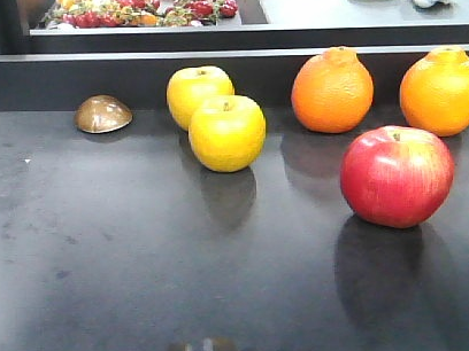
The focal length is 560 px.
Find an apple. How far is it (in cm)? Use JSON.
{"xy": [398, 170], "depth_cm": 48.1}
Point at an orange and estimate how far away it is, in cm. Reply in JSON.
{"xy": [333, 85], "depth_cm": 65.2}
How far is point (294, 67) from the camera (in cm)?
74.0
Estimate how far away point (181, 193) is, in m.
0.596
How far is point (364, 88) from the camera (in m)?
0.661
